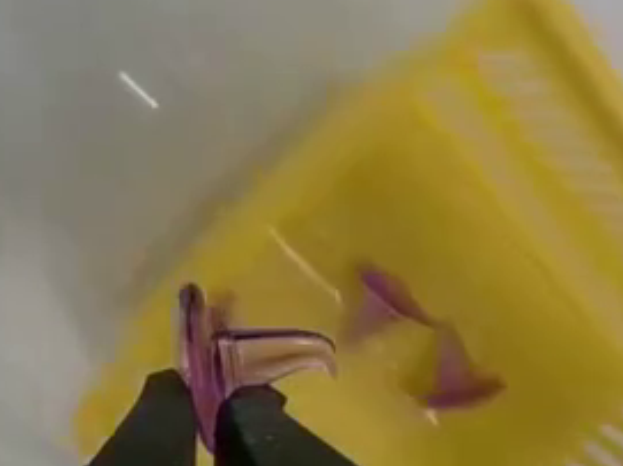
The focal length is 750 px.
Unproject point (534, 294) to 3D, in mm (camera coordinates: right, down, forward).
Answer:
(59, 17, 221)

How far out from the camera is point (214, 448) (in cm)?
9.4

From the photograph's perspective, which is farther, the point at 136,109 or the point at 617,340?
the point at 617,340

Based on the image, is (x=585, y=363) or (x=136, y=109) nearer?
(x=136, y=109)

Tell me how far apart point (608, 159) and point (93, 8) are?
0.11 meters

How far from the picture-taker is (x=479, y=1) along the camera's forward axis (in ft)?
0.45

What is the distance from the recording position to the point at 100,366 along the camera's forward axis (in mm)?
183

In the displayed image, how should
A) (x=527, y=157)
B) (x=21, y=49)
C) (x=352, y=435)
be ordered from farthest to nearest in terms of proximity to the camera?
1. (x=352, y=435)
2. (x=527, y=157)
3. (x=21, y=49)

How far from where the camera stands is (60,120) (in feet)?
0.55

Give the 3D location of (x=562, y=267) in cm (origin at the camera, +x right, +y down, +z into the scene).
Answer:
(6.3, 1.0, 21.4)

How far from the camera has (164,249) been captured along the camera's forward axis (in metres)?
0.18

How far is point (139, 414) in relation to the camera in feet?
0.29

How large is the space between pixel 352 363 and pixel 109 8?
0.11 meters

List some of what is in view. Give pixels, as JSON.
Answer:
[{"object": "purple trinket", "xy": [249, 354]}]

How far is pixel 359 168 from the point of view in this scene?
194 mm

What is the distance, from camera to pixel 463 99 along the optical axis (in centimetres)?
18.0

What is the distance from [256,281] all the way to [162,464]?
0.384 ft

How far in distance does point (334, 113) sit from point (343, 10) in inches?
0.94
